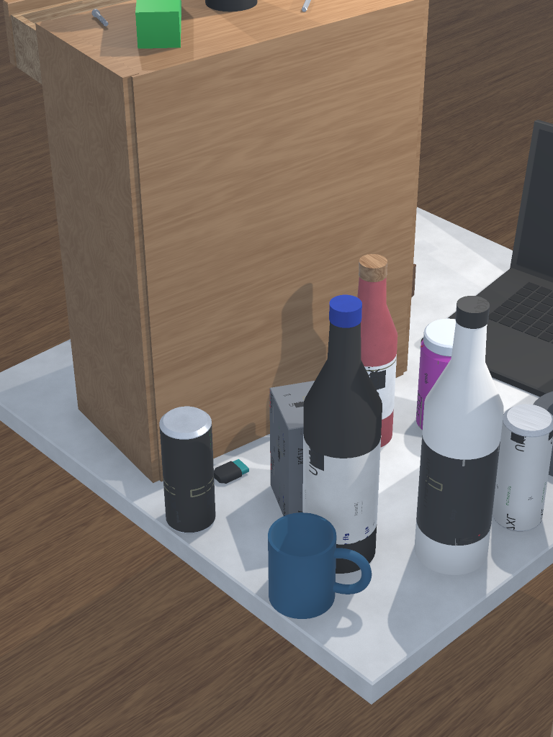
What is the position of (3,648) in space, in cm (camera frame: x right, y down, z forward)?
(-48.3, 49.5, 241.8)

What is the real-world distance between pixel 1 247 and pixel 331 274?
7.296 ft

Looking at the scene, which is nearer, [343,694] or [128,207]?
[128,207]

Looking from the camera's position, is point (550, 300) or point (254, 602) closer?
point (254, 602)

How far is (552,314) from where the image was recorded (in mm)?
1764

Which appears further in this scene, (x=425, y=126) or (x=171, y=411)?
(x=425, y=126)

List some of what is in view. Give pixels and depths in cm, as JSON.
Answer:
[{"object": "block", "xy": [158, 24], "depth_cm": 128.2}, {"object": "can", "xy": [523, 467], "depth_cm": 138.7}]

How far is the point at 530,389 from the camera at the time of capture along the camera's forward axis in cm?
163.9

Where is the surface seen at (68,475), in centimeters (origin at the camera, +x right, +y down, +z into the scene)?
(-42.8, 22.0, 281.2)

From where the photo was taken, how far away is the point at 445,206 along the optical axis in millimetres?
3755

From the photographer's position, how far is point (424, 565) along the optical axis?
1.399 metres

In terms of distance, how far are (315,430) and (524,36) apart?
3784mm

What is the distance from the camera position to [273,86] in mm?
1342

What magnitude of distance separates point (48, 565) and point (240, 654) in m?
0.434

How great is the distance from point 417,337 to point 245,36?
55.2 cm

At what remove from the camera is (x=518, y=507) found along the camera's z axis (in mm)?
1417

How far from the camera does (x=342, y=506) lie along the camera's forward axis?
1338 mm

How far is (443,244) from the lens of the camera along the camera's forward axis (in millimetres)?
1941
